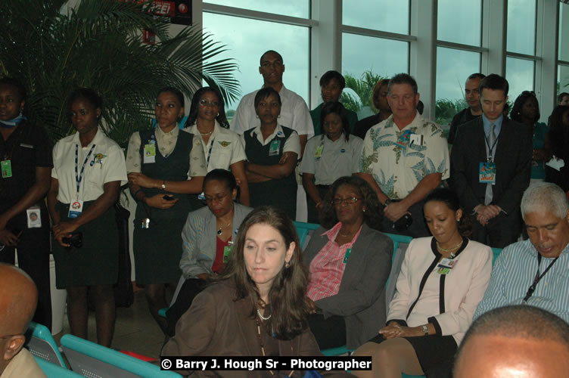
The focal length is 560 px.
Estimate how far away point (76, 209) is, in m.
3.74
